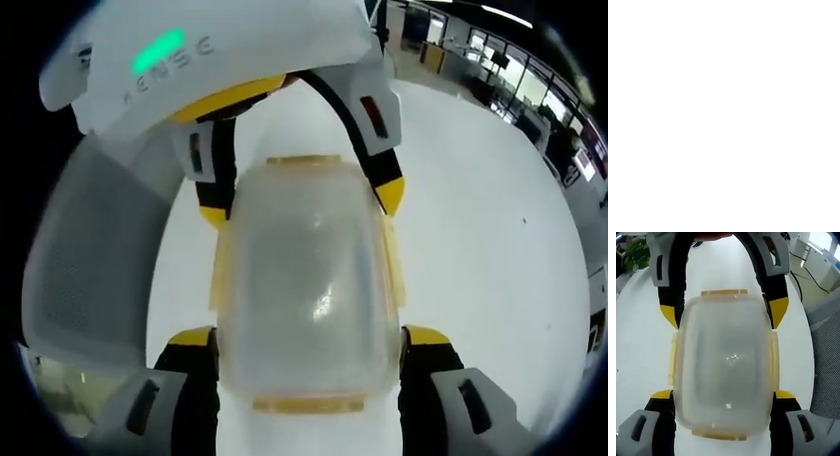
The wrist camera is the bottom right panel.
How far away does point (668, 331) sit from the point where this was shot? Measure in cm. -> 19.5 centimeters, roughly.
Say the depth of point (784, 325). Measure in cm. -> Depth: 17.8 centimeters.
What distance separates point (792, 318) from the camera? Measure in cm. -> I'd say 18.1 centimeters.
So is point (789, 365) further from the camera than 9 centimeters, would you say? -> Yes.
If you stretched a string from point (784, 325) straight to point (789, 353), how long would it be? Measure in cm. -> They're about 5.8 centimeters apart.
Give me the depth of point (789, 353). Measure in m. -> I'd say 0.162 meters.
